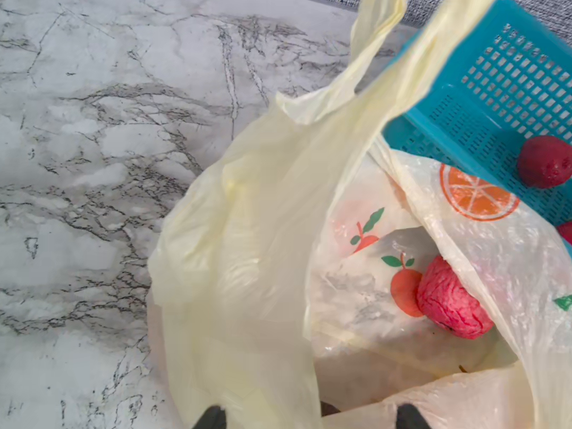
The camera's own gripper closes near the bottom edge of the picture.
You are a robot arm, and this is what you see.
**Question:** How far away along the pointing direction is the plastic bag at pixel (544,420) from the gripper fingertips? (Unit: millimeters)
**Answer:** 80 mm

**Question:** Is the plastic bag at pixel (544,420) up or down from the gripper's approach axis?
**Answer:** down

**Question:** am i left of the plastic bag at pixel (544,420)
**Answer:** yes

